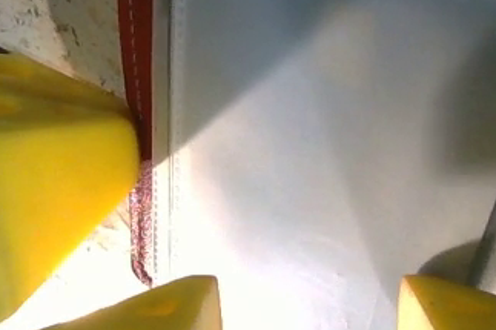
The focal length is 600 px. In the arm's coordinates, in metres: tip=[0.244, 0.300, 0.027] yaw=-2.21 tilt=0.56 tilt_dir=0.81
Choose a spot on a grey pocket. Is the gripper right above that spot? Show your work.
Grey pocket: pixel (346, 154)
Where the gripper would land: (343, 264)
Gap right in the picture ≈ 0.001 m
Gap up in the picture ≈ 0.022 m
Picture right, in the arm's axes = (cos(yaw), sin(yaw)) = (cos(-2.21), sin(-2.21)) = (-0.597, -0.803)
Picture up, in the arm's axes = (-sin(yaw), cos(yaw)) = (0.803, -0.597)
Move = gap right × picture right + gap up × picture up = 0.001 × (-0.597, -0.803) + 0.022 × (0.803, -0.597) = (0.017, -0.014) m
Target = tip + move = (0.244, 0.300) + (0.017, -0.014) = (0.261, 0.286) m
Distance to move = √(0.017² + (-0.014)²) = 0.022 m
Lined up (within 0.02 m)? 0.022 ≥ 0.02, so no
